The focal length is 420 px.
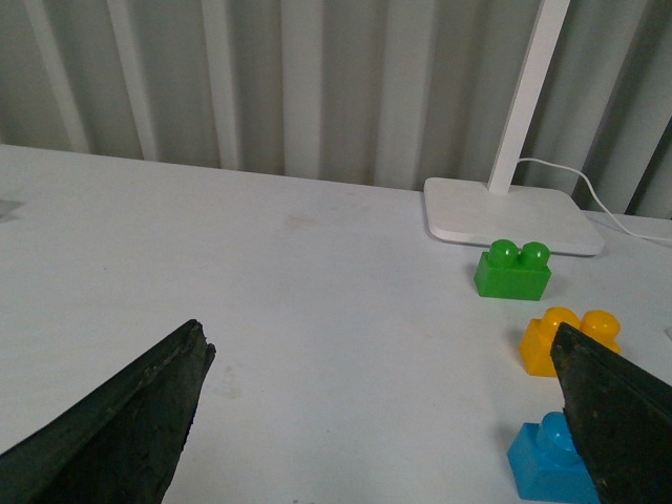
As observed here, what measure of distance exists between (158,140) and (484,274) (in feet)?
1.897

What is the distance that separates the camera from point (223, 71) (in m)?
0.621

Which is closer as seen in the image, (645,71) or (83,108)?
(645,71)

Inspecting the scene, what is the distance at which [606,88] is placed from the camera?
562 millimetres

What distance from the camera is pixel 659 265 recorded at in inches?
19.94

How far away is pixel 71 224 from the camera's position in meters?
0.521

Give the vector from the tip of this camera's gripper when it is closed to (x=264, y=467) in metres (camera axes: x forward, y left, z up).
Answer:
(0.172, 0.057, -0.120)

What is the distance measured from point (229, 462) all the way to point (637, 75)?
69.0cm

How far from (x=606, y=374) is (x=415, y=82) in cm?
58.0

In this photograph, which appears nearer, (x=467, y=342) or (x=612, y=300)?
(x=467, y=342)

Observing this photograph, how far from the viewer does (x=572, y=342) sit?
0.093 meters

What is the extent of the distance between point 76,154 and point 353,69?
1.595ft

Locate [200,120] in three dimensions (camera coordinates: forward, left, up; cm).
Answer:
(70.6, 22.9, 23.3)

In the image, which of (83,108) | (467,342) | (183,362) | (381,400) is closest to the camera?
(183,362)

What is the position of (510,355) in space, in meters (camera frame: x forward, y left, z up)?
(0.369, -0.155, -0.086)

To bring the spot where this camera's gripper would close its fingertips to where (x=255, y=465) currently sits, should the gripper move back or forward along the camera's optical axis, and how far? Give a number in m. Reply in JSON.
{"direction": "forward", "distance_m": 0.173}

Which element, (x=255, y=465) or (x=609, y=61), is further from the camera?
(x=609, y=61)

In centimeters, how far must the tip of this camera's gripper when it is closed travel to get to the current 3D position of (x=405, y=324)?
30.3

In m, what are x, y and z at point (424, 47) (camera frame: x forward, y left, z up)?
(0.563, -0.120, 0.284)

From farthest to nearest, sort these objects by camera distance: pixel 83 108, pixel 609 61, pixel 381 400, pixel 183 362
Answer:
1. pixel 83 108
2. pixel 609 61
3. pixel 381 400
4. pixel 183 362

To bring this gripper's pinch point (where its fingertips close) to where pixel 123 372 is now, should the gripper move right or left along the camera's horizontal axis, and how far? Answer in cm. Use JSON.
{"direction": "left", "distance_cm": 5.0}

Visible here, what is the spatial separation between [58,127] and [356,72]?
0.535 metres

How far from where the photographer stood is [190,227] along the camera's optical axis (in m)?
0.528

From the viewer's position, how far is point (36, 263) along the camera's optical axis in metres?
0.449

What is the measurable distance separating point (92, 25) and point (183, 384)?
752 millimetres

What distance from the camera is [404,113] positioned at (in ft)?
2.034

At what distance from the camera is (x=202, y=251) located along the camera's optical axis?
484mm
